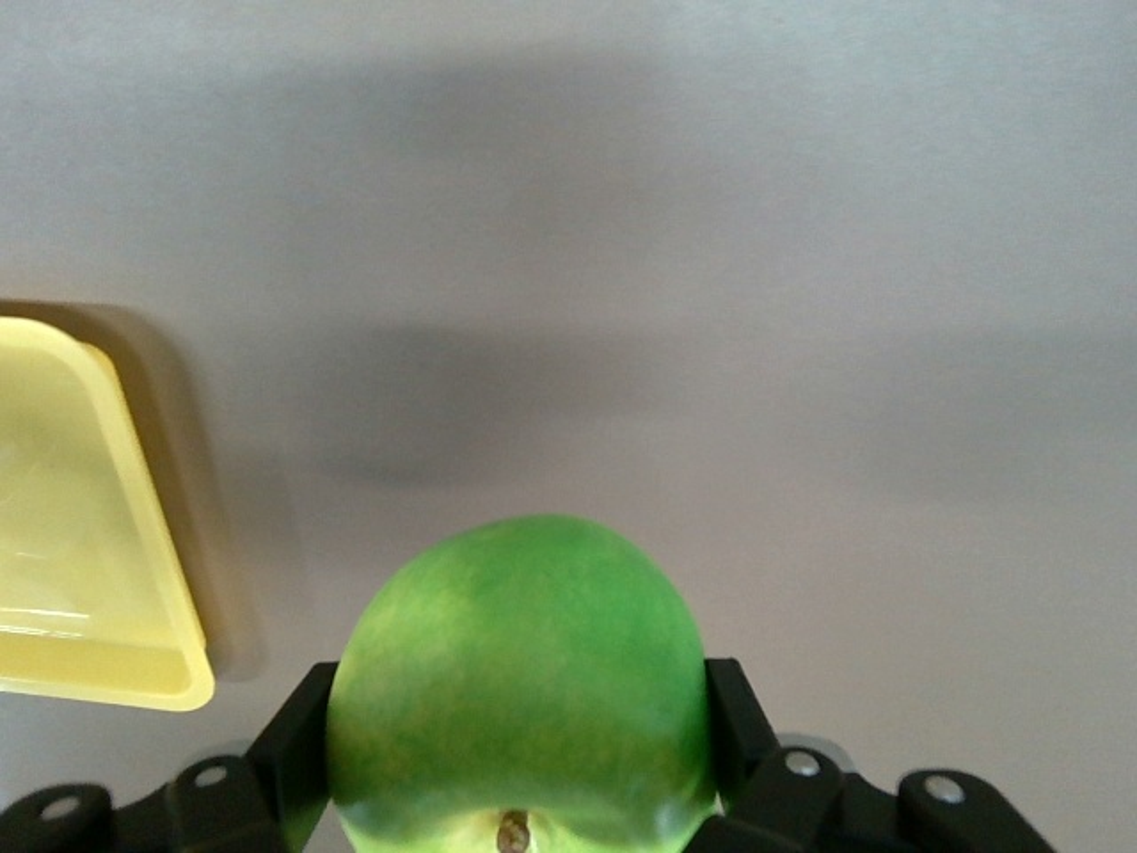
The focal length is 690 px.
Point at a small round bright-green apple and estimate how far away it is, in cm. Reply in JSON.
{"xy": [519, 701], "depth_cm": 11.8}
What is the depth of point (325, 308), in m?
0.323
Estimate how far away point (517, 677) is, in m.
0.120
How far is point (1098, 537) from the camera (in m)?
0.323
